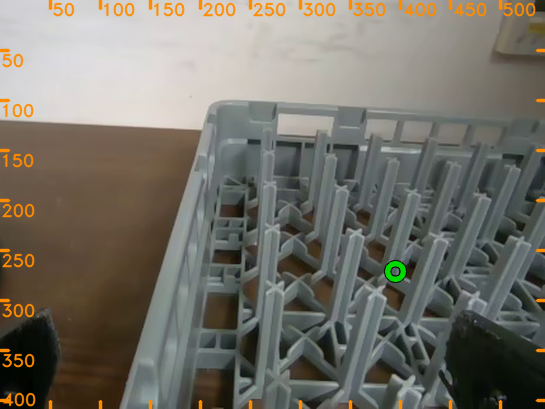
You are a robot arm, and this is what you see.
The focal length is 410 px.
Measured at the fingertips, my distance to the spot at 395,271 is 27.5 centimeters.
